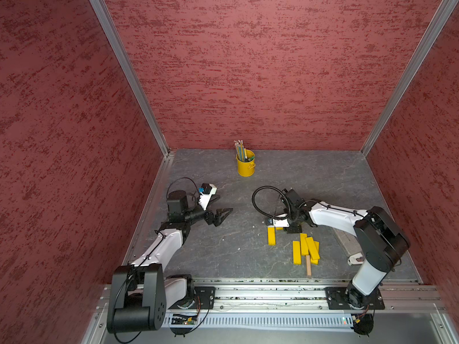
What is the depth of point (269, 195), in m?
1.044
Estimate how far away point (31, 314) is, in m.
0.522
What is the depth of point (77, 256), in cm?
65.6
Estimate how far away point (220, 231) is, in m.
0.921
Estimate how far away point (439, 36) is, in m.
0.768
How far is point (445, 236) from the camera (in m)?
0.743
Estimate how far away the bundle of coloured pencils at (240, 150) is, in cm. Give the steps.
True span: about 11.4 cm
Opposite edges: (238, 139), (243, 161)
Span in pixels = sqrt((243 - 238)^2 + (161 - 139)^2) = 23 px
Focal length: about 210 px
Distance from the camera = focal length * true span / span in pixels = 210 * 11.4 / 23 = 104.1 cm
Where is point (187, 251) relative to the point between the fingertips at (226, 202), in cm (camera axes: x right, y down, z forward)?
-16.6, 20.9, 3.4
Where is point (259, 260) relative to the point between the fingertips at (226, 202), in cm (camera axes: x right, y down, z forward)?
13.4, 23.5, 1.0
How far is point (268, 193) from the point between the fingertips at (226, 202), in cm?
28.6
